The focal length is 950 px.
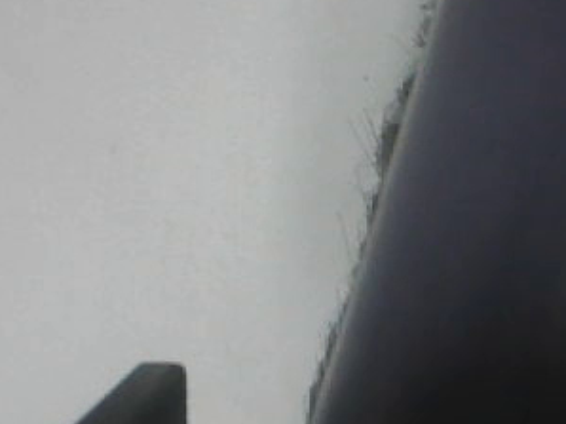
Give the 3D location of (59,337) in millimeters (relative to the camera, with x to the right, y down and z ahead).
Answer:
(-52, 30, 234)

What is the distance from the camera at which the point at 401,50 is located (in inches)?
8.14

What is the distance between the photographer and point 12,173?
230 millimetres

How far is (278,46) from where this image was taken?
8.37 inches

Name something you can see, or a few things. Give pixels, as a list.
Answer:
- brush handle (530, 196)

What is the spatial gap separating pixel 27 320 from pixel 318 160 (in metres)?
0.080

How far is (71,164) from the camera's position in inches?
8.93

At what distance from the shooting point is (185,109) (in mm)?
219

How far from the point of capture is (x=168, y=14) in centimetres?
21.7

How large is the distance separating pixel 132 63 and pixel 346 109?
5.0 centimetres

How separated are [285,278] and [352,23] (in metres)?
0.060

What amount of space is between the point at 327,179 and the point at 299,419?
5.7 cm

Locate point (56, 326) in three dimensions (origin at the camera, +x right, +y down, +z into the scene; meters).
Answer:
(-0.053, 0.027, 0.234)

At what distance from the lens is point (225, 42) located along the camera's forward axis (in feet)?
0.705

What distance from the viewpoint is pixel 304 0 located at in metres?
0.210
